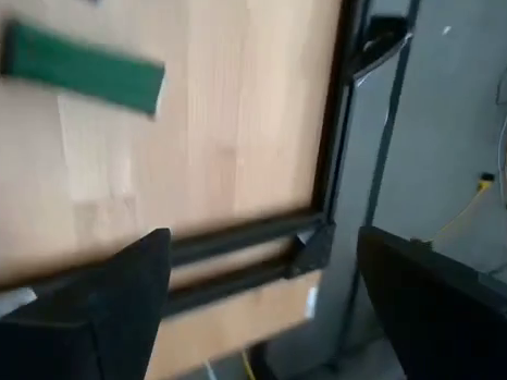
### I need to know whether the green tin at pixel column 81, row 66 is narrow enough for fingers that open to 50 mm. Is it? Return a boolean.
True

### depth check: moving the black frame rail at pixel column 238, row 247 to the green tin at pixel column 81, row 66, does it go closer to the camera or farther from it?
closer

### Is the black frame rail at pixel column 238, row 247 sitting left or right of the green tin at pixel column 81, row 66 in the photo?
right

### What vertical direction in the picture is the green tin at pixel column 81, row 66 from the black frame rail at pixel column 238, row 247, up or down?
up

